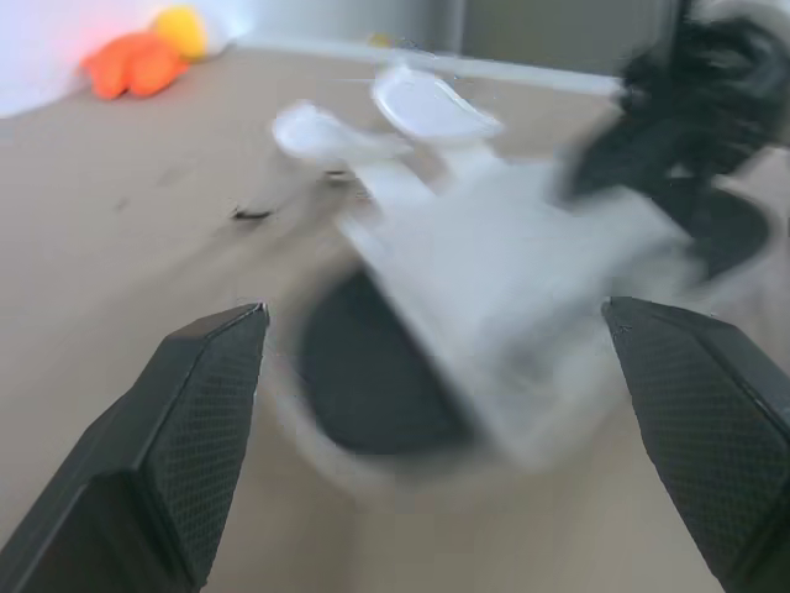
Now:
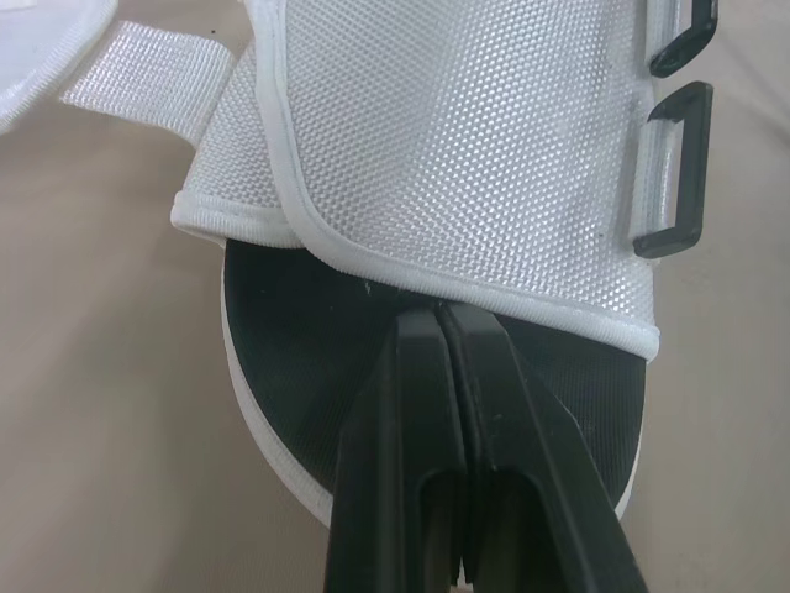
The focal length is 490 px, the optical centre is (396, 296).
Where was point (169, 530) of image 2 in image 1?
out of view
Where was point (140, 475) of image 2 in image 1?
out of view
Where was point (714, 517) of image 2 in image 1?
out of view
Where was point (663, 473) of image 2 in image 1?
out of view
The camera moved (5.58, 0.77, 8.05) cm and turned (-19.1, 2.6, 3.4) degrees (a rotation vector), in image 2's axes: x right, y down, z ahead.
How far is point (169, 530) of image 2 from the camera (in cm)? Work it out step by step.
Same point in image 1: out of view, so can't triangulate
Depth by eye: about 10.1 cm
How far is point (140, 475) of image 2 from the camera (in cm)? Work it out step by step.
Same point in image 1: out of view, so can't triangulate
Depth by eye: about 10.6 cm
